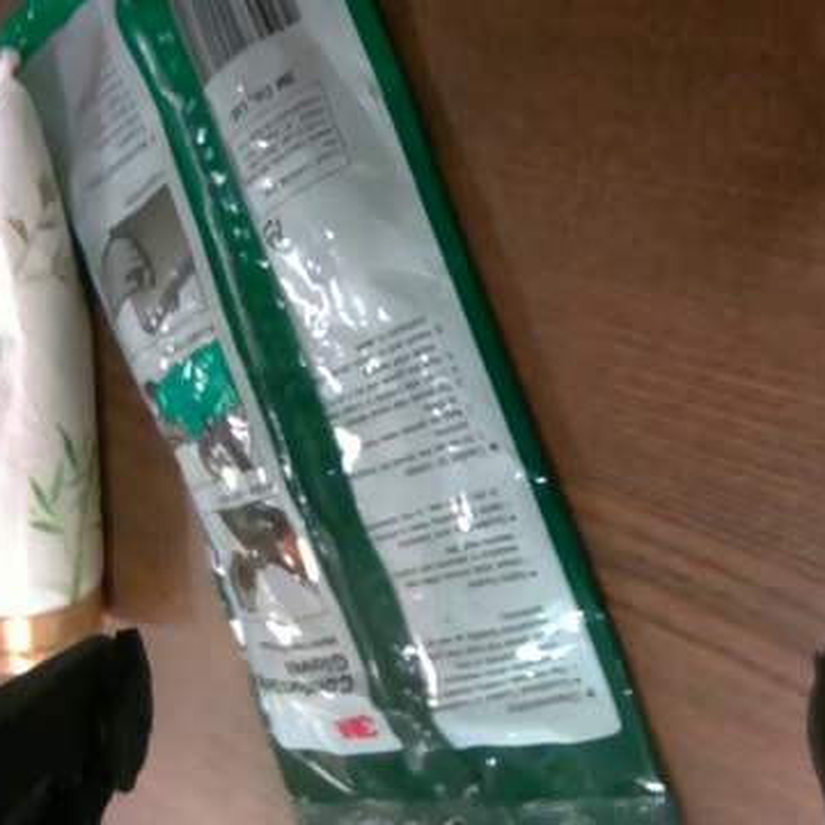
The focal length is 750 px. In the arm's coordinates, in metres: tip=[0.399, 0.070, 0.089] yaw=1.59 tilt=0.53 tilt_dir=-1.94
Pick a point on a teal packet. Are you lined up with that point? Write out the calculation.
Teal packet: pixel (271, 241)
Where the gripper would land: (657, 472)
Offset right in the picture ≈ -0.104 m
Offset up in the picture ≈ 0.054 m
Picture right, in the arm's axes = (cos(yaw), sin(yaw)) = (cos(1.59), sin(1.59)) = (-0.019, 1.000)
Picture up, in the arm's axes = (-sin(yaw), cos(yaw)) = (-1.000, -0.019)
Move = offset right × picture right + offset up × picture up = -0.104 × (-0.019, 1.000) + 0.054 × (-1.000, -0.019) = (-0.052, -0.105) m
Target = tip + move = (0.399, 0.070) + (-0.052, -0.105) = (0.347, -0.035) m
Distance to move = √((-0.052)² + (-0.105)²) = 0.117 m
Lined up (within 0.02 m)? 0.117 ≥ 0.02, so no
